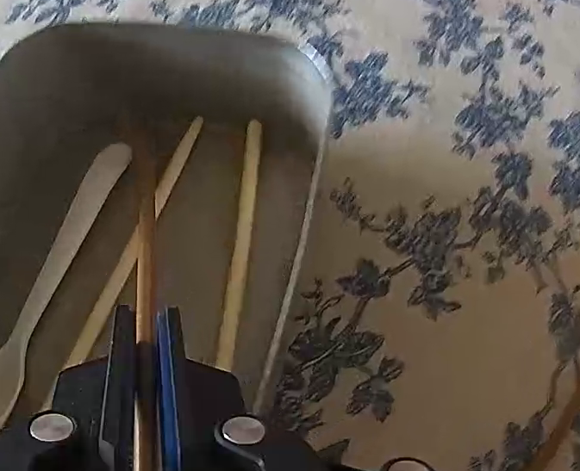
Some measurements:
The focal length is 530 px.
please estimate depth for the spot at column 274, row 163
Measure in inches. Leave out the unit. 8.1
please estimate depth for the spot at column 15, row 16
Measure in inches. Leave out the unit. 10.4
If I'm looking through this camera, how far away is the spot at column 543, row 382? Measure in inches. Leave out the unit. 6.7
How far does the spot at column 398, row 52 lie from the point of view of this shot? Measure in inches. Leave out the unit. 9.6
